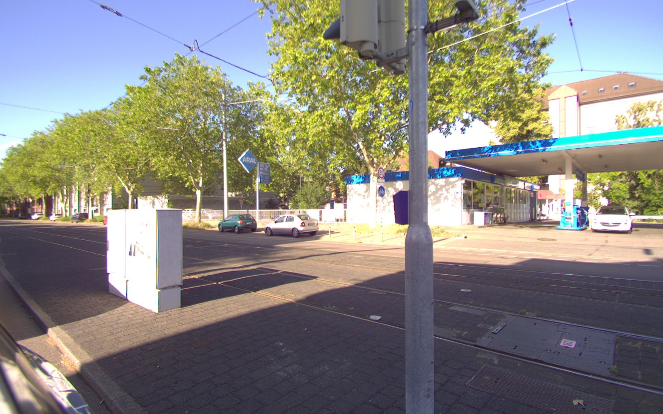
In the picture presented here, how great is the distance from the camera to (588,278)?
22.2ft

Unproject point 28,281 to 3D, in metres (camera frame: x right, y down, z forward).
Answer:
(-6.27, 1.54, 7.24)

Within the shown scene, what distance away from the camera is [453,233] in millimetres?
19873

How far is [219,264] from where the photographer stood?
915 cm

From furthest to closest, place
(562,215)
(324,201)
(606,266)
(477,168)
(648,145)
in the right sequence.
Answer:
(562,215) > (324,201) > (477,168) > (648,145) > (606,266)

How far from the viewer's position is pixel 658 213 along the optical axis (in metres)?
36.5

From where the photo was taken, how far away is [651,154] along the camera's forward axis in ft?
69.7

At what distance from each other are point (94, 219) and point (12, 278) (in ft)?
215

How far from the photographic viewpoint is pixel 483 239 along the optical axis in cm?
1708

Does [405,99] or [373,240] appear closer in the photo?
[405,99]

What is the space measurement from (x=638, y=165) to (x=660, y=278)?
2613 centimetres

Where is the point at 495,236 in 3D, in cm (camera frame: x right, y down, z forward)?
(872, 155, 1780)

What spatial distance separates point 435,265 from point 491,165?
19951 millimetres

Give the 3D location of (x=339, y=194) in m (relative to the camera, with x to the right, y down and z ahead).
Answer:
(2.32, -1.98, 59.58)

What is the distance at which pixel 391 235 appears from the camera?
20.0 m

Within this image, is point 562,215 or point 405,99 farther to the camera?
point 562,215

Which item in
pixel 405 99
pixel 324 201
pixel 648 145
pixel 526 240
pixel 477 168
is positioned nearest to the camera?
pixel 405 99

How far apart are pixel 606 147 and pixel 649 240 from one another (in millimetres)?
6189

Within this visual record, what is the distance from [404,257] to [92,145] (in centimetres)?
4065

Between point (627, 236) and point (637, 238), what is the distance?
1.95m

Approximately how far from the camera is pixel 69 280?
7.15m

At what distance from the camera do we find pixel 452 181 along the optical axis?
23.1 metres
